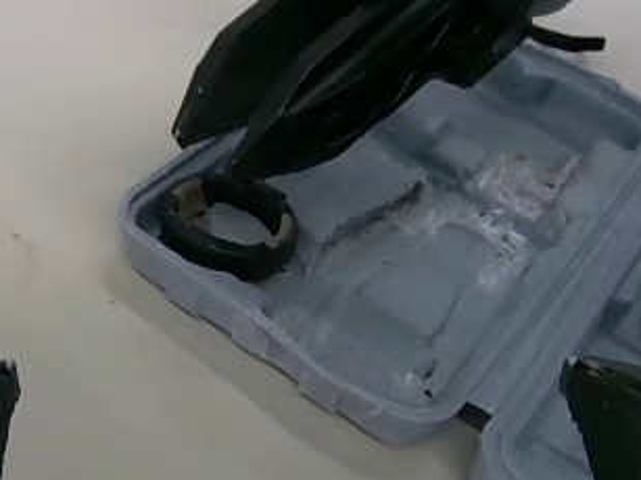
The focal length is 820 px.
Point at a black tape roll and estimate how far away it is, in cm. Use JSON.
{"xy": [193, 197], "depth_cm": 26.6}
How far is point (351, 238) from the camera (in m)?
0.270
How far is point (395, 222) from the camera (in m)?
0.278
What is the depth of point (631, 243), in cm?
26.8
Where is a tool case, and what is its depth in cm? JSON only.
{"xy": [516, 224], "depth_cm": 28.5}
